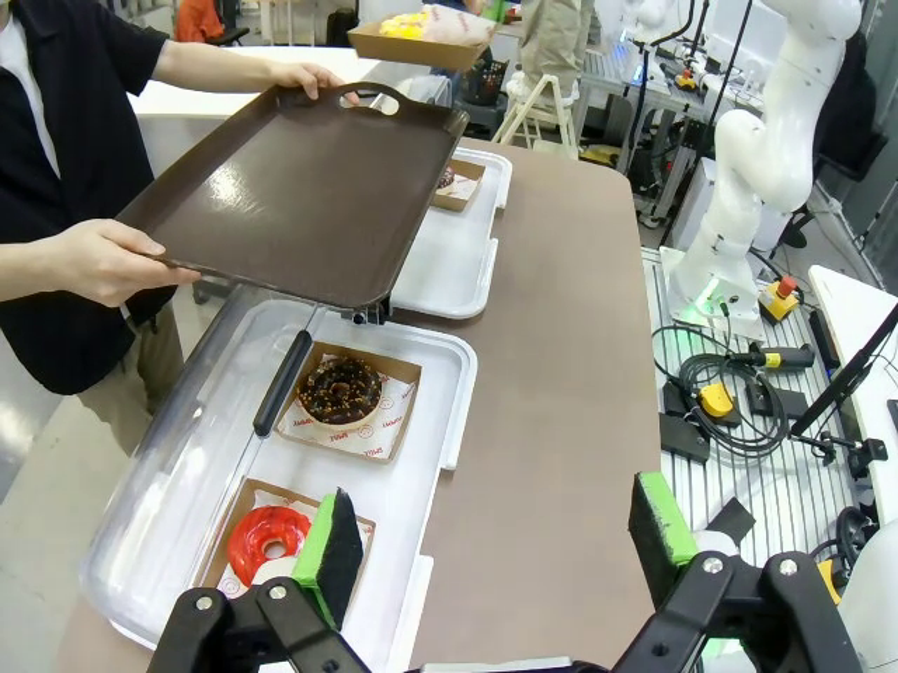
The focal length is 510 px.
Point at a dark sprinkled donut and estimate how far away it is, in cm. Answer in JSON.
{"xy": [341, 391], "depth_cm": 56.3}
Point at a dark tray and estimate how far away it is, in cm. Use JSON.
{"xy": [300, 199], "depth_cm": 51.2}
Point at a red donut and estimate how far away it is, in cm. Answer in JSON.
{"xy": [263, 526], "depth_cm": 44.0}
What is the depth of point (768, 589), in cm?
8.1
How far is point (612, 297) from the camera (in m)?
0.76
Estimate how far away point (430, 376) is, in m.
0.61
